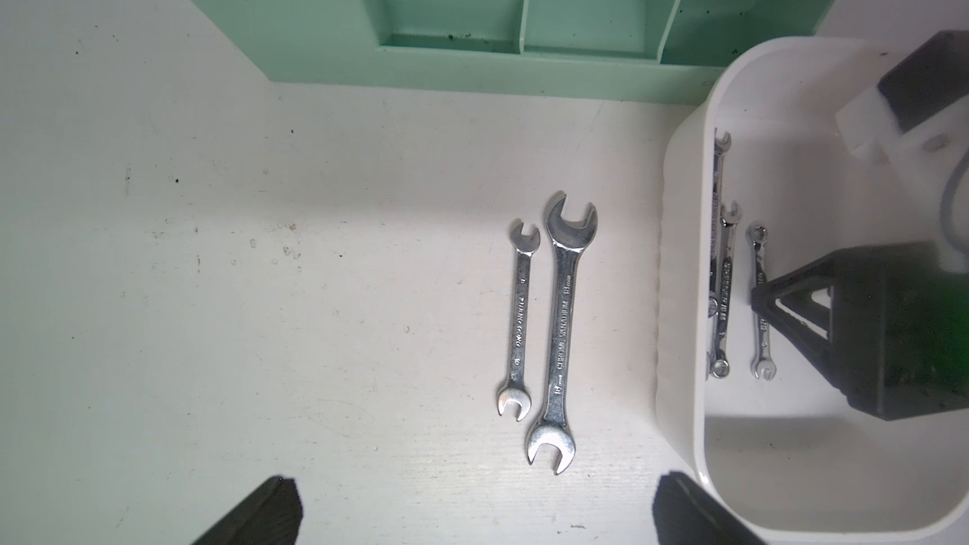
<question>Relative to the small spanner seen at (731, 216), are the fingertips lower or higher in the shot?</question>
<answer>In the shot, the fingertips appear lower than the small spanner seen at (731, 216).</answer>
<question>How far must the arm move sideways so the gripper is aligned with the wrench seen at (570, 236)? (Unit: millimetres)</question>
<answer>Maybe 60mm to the right.</answer>
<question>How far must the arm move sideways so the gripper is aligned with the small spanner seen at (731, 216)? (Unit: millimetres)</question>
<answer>Maybe 171mm to the right.</answer>
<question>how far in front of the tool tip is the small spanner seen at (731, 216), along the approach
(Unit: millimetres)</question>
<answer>186mm more.</answer>
